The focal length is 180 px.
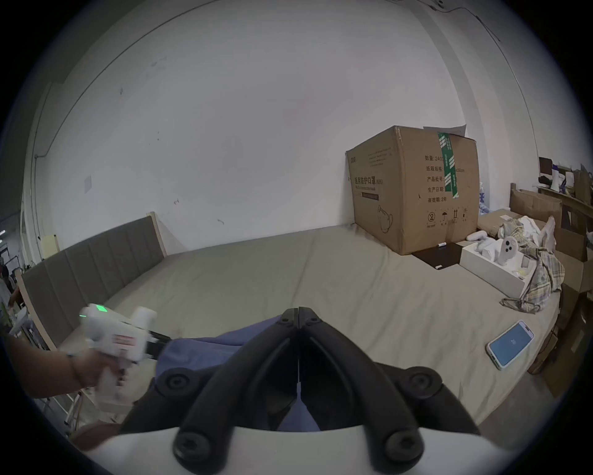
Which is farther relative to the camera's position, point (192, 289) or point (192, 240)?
point (192, 240)

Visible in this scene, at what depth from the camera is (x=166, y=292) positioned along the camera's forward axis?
594mm

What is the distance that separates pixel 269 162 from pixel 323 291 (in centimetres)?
90.2

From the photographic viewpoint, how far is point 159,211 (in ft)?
3.630

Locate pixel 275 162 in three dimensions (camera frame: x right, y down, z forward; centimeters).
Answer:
(-13.2, -48.7, 106.9)

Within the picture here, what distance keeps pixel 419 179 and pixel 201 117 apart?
135.9 cm

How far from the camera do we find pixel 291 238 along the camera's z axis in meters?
1.044

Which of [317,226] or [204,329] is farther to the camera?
[317,226]

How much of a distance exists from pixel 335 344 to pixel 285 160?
44.98 inches

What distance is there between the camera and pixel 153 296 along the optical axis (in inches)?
22.34

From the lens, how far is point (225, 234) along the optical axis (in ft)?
3.888

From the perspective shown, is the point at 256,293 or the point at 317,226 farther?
the point at 317,226

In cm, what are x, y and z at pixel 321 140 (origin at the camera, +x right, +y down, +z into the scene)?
(16.5, -64.3, 103.7)

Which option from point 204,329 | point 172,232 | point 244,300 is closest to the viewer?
point 204,329

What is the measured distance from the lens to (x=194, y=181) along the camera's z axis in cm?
106.9

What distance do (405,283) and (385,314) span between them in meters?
0.151

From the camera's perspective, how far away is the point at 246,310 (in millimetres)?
451

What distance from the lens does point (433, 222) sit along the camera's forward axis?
0.572 metres

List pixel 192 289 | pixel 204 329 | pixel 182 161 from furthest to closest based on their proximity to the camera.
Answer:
pixel 182 161 > pixel 192 289 > pixel 204 329

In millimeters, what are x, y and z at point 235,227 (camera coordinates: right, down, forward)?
(-424, -73, 1175)

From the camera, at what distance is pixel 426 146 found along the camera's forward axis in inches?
19.17

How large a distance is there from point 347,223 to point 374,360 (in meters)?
1.023

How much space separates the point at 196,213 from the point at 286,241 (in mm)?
707
